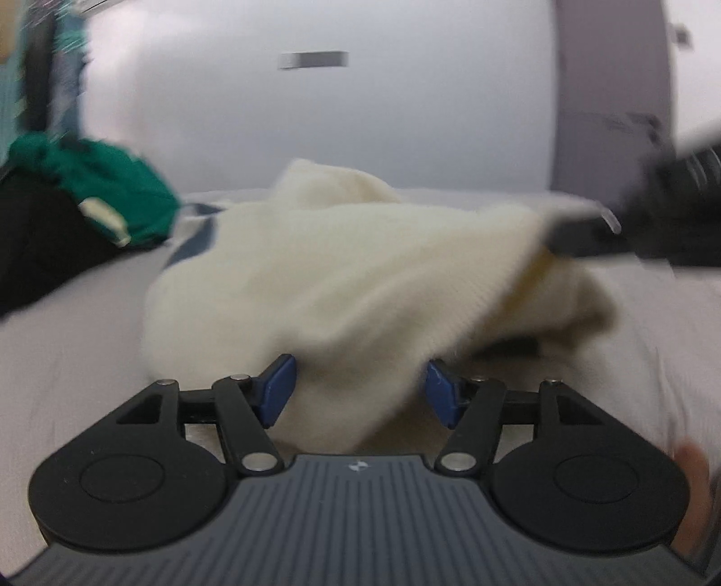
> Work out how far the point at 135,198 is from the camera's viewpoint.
Roughly 0.43 m.
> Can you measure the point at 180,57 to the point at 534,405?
About 2.09 m apart.
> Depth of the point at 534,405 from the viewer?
Approximately 0.09 m.
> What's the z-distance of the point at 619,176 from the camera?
Roughly 1.22 m from the viewpoint.
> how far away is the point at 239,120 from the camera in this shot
The point at 239,120 sits about 1.53 m away.
